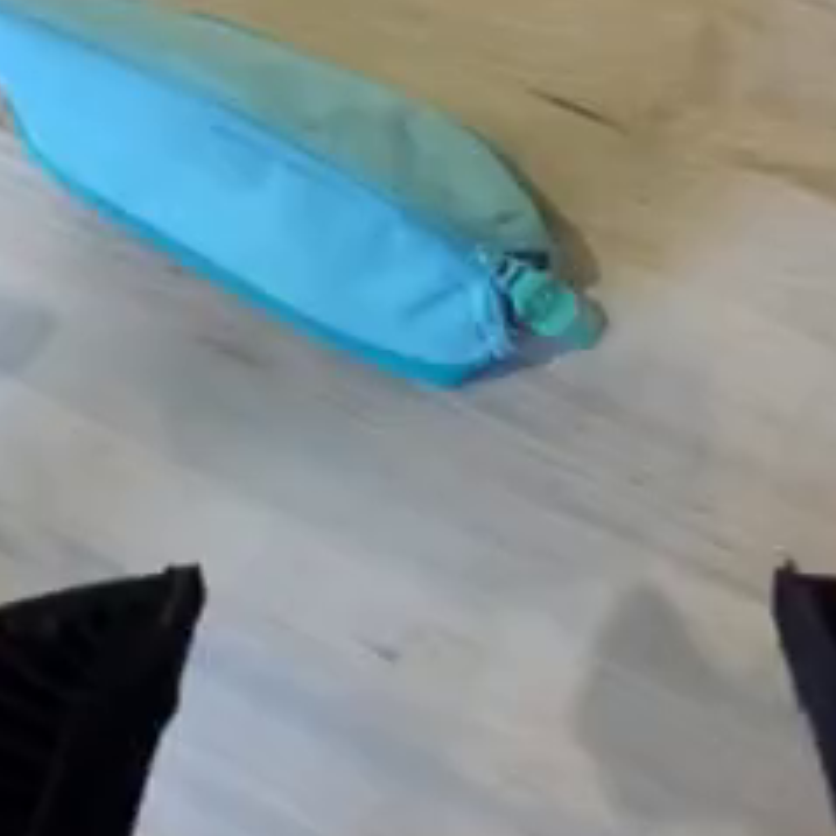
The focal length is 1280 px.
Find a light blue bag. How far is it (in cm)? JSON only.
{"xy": [302, 183], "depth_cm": 40.6}
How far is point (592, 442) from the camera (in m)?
0.46
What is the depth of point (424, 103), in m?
0.48
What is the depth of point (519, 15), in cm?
47.7
